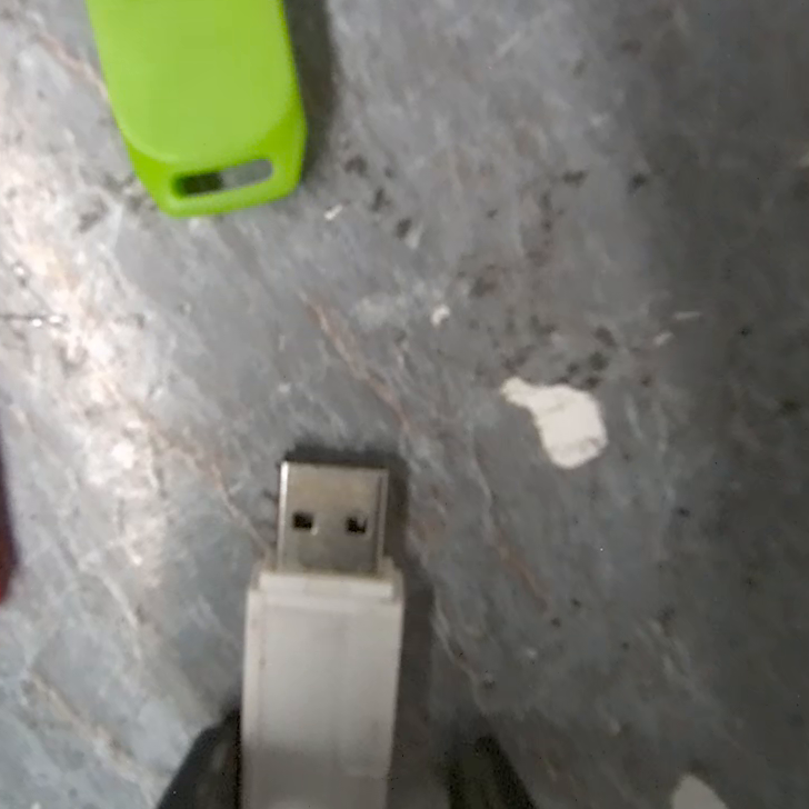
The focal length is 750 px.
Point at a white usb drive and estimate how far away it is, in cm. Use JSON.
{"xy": [323, 712], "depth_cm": 8.7}
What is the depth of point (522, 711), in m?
0.095
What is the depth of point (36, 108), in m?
0.081
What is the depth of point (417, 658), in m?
0.094
